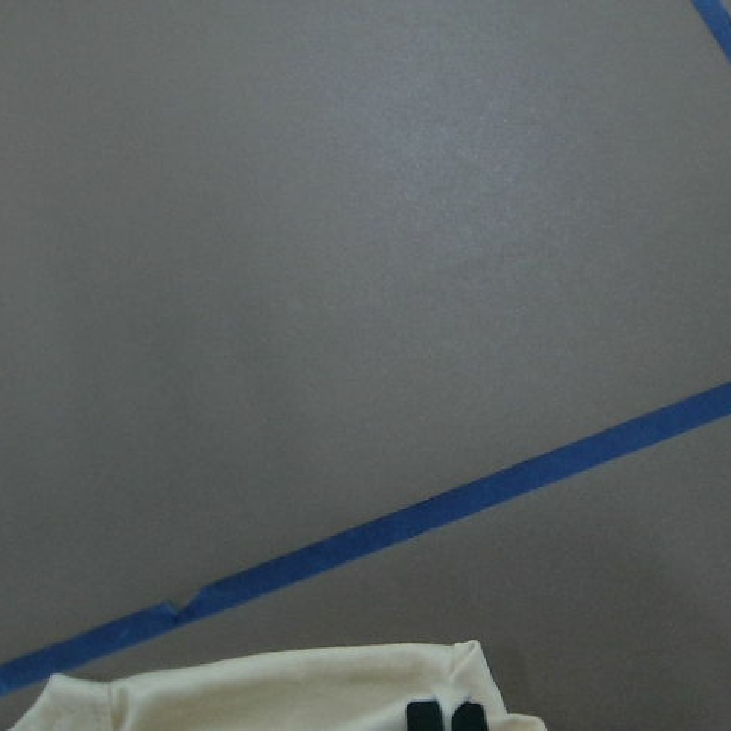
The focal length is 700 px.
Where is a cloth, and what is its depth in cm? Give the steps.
Location: (329, 689)
Opposite edges: (46, 686), (495, 686)
Size in the image = 495 - 46 = 449 px
Actual size ~ 14.6 cm
Distance = focal length * actual size / size in the image = 700 * 14.6 / 449 = 22.8 cm
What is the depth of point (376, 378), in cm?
25.6
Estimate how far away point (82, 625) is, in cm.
24.6
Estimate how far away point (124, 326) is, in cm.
27.6
